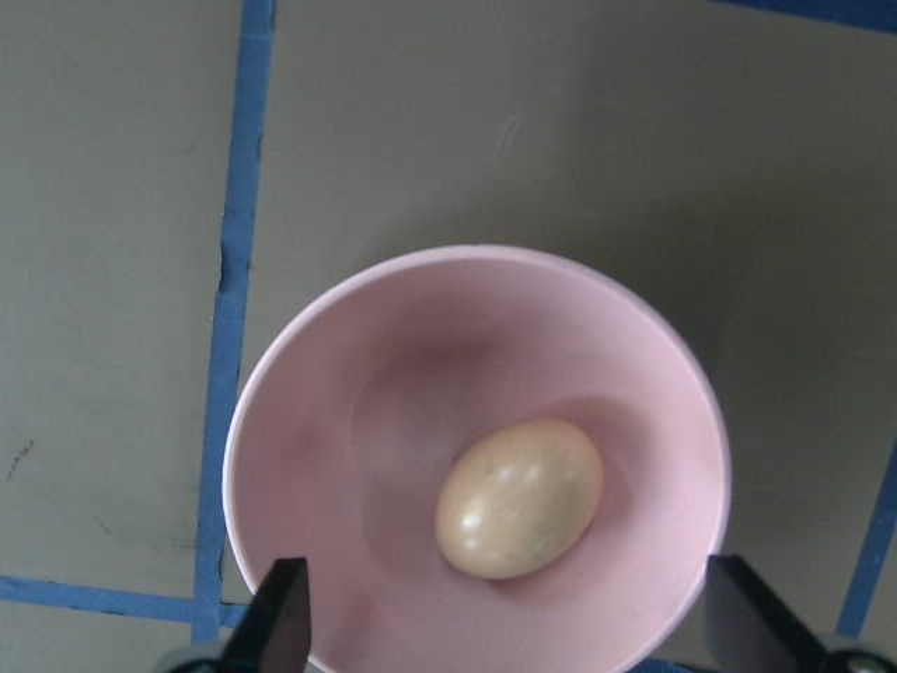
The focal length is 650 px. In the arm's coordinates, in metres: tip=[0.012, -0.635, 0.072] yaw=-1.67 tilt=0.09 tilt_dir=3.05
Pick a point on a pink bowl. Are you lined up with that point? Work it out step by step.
Pink bowl: pixel (440, 347)
Going straight down, the gripper lands at: (493, 507)
Offset right in the picture ≈ -0.017 m
Offset up in the picture ≈ 0.046 m
Picture right, in the arm's axes = (cos(yaw), sin(yaw)) = (cos(-1.67), sin(-1.67)) = (-0.099, -0.995)
Picture up, in the arm's axes = (-sin(yaw), cos(yaw)) = (0.995, -0.099)
Move = offset right × picture right + offset up × picture up = -0.017 × (-0.099, -0.995) + 0.046 × (0.995, -0.099) = (0.047, 0.012) m
New position = tip + move = (0.012, -0.635) + (0.047, 0.012) = (0.059, -0.623) m
Distance to move = √(0.047² + 0.012²) = 0.049 m
Lined up (within 0.02 m)? 0.049 ≥ 0.02, so no
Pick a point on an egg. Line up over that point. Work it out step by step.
Egg: pixel (522, 494)
Going straight down, the gripper lands at: (493, 507)
Offset right in the picture ≈ 0.009 m
Offset up in the picture ≈ 0.004 m
Picture right, in the arm's axes = (cos(yaw), sin(yaw)) = (cos(-1.67), sin(-1.67)) = (-0.099, -0.995)
Picture up, in the arm's axes = (-sin(yaw), cos(yaw)) = (0.995, -0.099)
Move = offset right × picture right + offset up × picture up = 0.009 × (-0.099, -0.995) + 0.004 × (0.995, -0.099) = (0.003, -0.009) m
New position = tip + move = (0.012, -0.635) + (0.003, -0.009) = (0.015, -0.644) m
Distance to move = √(0.003² + (-0.009)²) = 0.009 m
Lined up before moving (within 0.02 m)? 0.009 < 0.02, so yes
